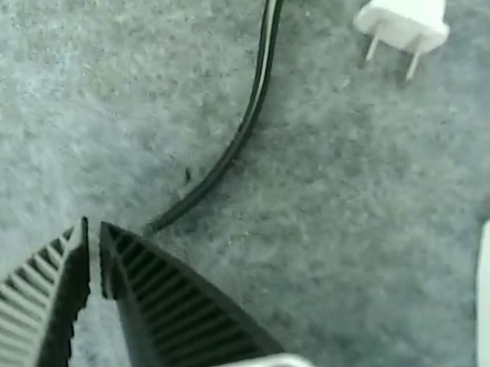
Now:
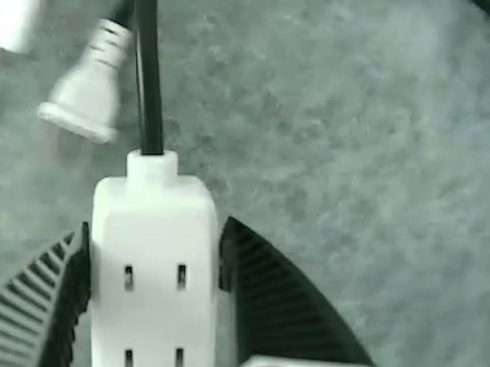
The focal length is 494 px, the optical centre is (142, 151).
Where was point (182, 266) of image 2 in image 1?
out of view
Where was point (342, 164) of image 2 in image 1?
out of view
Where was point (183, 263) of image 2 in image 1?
out of view
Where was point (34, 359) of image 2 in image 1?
on the gripper
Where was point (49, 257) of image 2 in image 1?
on the gripper
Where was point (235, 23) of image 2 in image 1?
out of view
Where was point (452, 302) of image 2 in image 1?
out of view
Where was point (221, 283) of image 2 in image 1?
on the gripper
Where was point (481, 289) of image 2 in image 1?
out of view
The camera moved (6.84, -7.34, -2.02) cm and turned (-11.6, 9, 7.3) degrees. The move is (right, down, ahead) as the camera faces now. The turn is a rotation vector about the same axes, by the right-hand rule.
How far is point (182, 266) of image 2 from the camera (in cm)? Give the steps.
Same point in image 1: out of view, so can't triangulate
Depth ≈ 10.9 cm
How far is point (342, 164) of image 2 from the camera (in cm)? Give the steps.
Same point in image 1: out of view, so can't triangulate
Depth ≈ 18.0 cm
